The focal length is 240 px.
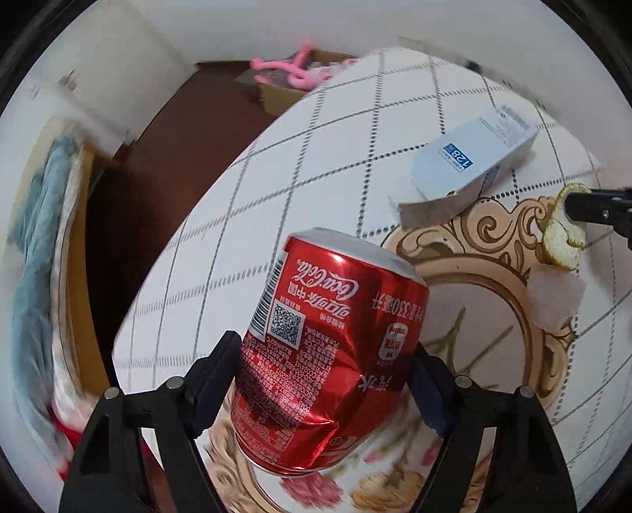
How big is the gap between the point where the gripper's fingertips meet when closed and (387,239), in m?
0.07

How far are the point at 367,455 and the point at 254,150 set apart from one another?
0.876ft

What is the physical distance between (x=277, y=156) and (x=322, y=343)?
175 mm

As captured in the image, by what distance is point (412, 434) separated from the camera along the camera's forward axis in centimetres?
11.5

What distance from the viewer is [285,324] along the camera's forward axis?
0.08 m

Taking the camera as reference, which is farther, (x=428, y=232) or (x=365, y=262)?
(x=428, y=232)

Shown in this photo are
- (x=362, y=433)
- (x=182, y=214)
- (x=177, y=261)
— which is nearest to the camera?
(x=362, y=433)

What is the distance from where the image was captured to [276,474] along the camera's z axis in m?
0.08

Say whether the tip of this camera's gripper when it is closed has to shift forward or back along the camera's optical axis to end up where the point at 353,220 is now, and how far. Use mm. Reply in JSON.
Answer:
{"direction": "forward", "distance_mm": 29}

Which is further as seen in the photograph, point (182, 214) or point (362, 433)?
point (182, 214)

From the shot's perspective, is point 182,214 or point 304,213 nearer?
point 304,213

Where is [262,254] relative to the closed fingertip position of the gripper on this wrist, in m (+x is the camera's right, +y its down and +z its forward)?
(-0.041, -0.044, 0.046)

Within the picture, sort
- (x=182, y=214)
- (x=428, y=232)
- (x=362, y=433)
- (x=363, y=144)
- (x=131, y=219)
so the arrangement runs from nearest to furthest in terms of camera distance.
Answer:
(x=362, y=433) < (x=428, y=232) < (x=363, y=144) < (x=182, y=214) < (x=131, y=219)

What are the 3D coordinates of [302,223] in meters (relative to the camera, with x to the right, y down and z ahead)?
(-0.011, -0.032, 0.171)

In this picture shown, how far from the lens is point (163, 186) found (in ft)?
3.24

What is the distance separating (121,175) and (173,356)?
1.96 meters

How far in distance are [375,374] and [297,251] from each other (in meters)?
0.05

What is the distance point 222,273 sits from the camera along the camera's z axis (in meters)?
0.18

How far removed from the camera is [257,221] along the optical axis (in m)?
0.18

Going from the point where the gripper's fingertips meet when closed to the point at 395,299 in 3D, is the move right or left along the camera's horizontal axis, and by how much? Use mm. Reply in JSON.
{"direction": "right", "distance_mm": 27}

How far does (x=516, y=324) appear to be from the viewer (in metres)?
0.10

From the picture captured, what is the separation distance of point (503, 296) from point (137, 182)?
5.562ft

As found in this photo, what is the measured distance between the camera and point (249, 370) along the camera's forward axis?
0.295 ft

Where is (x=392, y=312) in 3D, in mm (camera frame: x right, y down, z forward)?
(25, 15, 79)

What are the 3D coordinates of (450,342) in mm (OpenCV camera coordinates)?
(75, 43, 118)

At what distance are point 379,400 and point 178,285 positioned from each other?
19.9cm

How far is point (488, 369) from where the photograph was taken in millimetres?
106
